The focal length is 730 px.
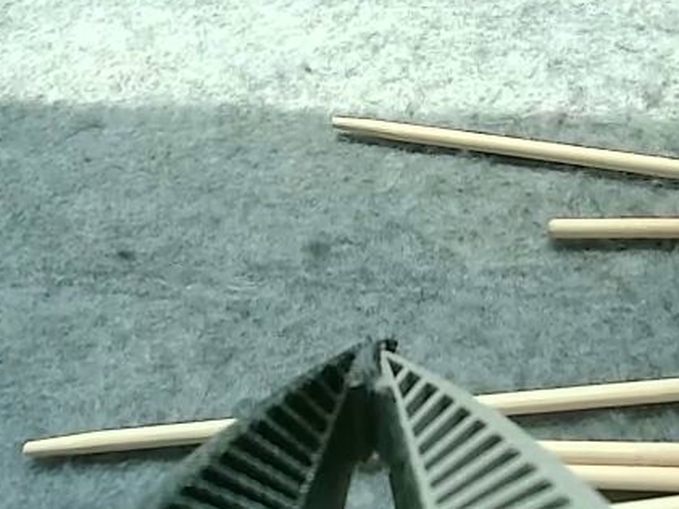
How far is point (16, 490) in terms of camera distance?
201mm

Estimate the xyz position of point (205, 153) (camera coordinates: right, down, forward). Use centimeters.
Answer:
(-4.6, -3.5, 25.6)

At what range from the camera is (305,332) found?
20.8cm

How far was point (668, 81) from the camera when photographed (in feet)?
0.76

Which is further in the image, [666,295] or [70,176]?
[70,176]

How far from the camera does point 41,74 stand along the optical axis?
0.979 ft

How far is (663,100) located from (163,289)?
16.8cm

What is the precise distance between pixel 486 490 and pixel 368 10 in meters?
0.23

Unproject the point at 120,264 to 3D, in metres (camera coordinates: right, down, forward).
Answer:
(-0.069, 0.003, 0.237)

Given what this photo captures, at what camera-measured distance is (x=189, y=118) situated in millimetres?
267

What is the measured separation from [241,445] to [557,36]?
204mm

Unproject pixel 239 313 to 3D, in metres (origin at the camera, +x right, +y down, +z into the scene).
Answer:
(-0.029, 0.017, 0.217)

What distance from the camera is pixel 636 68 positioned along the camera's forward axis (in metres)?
0.24

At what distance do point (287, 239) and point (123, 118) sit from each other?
0.297 ft

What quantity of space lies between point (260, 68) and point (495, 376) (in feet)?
0.49

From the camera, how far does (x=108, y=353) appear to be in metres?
0.22

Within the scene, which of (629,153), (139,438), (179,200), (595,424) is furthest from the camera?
(179,200)

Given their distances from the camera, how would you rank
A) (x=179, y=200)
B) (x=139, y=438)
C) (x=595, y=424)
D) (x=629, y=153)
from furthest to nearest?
(x=179, y=200) → (x=629, y=153) → (x=139, y=438) → (x=595, y=424)

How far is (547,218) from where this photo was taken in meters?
0.21

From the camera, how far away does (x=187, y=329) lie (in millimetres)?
218

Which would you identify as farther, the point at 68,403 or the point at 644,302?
the point at 68,403

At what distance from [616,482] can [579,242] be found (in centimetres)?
7.0

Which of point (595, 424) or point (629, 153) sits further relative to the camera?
point (629, 153)
